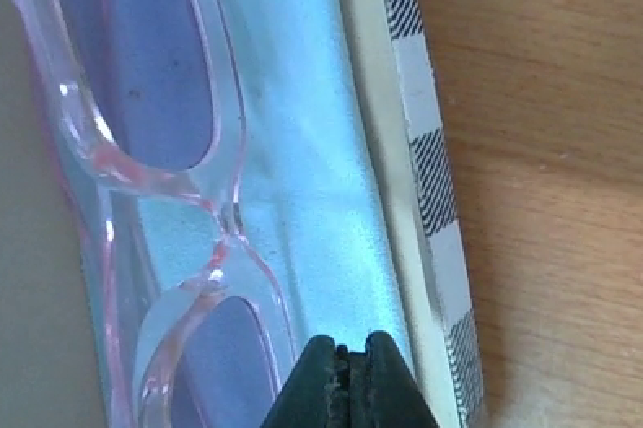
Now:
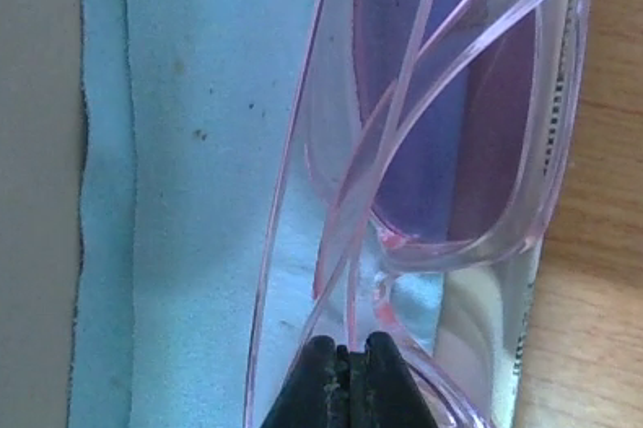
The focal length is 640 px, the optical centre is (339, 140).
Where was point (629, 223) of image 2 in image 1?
[500, 150]
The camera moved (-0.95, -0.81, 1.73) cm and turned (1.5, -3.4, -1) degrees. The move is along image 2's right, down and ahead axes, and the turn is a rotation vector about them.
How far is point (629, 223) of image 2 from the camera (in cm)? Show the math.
Match in image 1: (500, 150)
Lens distortion: small
Without the rotation = (500, 150) rotated by (-1.5, 3.4, 1) degrees = (541, 170)
Parallax in x = 541 - 629 = -88 px
Pixels from centre = 541 - 339 = 202 px
Depth = (focal length * move right - pixels from centre * move ahead) / parallax = (640 * (-0.95) - 202 * 1.73) / (-88) = (-608 - 349.46) / (-88) = -957.46 / (-88) = 10.9 cm
